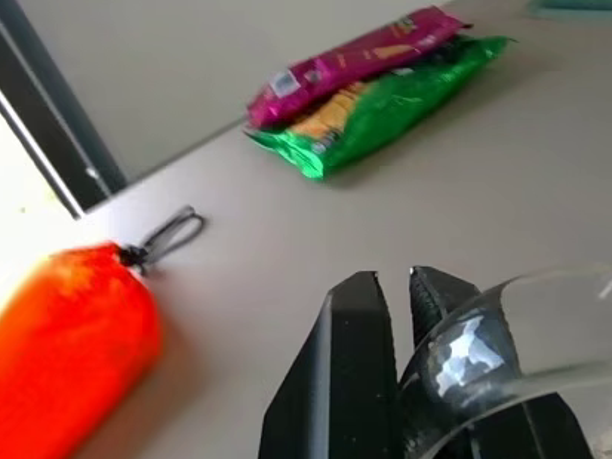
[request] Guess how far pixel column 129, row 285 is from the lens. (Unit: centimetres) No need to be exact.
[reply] approx. 33cm
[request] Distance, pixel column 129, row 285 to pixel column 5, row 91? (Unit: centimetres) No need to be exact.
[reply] approx. 43cm
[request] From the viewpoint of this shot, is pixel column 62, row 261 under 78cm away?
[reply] yes
